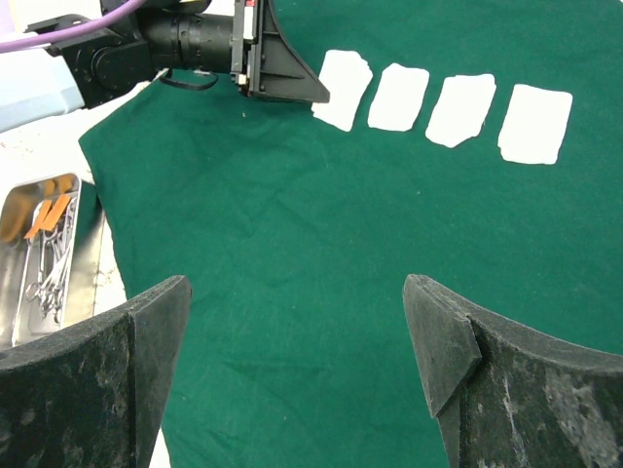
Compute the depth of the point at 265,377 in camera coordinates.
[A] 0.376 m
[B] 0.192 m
A
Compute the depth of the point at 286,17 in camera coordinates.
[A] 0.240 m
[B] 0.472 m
B
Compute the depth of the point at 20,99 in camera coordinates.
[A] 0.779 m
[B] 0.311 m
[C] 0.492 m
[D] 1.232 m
B
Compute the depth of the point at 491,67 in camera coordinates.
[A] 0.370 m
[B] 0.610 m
A
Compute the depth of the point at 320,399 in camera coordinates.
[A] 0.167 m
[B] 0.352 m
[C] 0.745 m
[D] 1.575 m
B
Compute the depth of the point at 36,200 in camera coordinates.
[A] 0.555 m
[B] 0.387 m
A
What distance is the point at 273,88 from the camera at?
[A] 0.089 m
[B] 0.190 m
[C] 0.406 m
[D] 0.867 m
C
